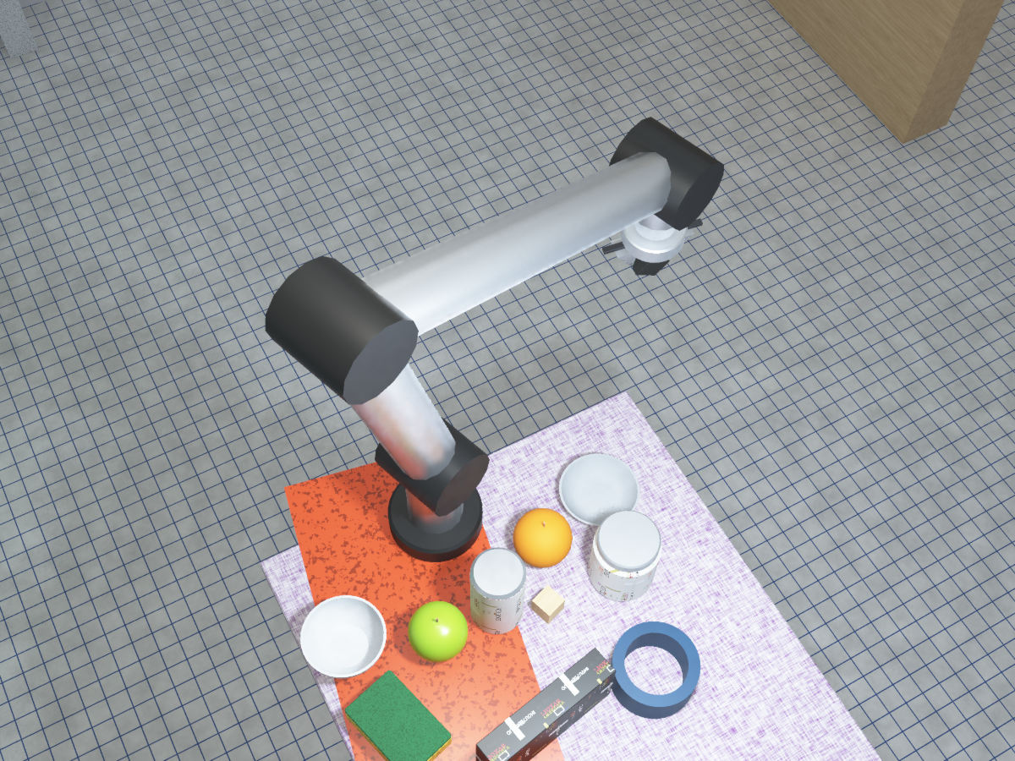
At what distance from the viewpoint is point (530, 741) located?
1367 millimetres

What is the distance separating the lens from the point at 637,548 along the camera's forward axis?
1474 millimetres

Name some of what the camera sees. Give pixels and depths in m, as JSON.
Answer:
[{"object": "can", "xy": [497, 590], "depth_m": 1.422}, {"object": "cube", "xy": [547, 604], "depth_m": 1.513}]

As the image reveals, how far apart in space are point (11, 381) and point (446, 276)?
73.05 inches

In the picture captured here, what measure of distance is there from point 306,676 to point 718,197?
150.4 centimetres

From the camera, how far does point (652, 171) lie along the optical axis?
4.479 feet

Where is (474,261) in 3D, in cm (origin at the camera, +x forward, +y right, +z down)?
(116.6, -3.2, -11.3)

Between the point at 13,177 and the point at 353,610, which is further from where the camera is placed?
the point at 13,177

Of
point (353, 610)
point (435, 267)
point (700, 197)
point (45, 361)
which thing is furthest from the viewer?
point (45, 361)

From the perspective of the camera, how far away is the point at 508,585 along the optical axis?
1.43 meters

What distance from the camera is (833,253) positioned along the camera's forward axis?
9.580 feet

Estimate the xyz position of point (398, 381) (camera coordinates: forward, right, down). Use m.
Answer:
(1.169, -0.103, 0.001)

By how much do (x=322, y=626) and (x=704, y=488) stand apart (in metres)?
1.25

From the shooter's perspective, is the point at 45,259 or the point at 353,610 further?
the point at 45,259

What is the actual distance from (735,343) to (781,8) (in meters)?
1.10

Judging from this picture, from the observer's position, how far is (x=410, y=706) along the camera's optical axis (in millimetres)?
1442

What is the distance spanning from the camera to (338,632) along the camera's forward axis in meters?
1.51

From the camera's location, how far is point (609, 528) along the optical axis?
148.7cm
